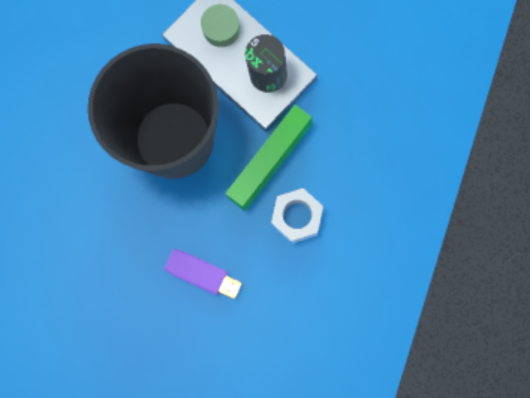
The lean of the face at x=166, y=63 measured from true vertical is 7 degrees.
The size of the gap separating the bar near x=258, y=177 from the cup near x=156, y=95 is 2.5 cm.
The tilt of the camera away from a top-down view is 9 degrees.
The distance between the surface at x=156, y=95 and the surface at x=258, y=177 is 9.1 cm.
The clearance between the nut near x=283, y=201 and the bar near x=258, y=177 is 1.4 cm.
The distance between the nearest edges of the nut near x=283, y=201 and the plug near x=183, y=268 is 4.4 cm.
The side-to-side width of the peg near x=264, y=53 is 2.7 cm.
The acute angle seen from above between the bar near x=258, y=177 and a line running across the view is 52 degrees.
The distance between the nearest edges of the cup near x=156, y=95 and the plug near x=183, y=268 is 4.9 cm.
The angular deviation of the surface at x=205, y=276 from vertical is 90 degrees.
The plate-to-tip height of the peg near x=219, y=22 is 1.5 cm.
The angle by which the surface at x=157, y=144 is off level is 0 degrees.
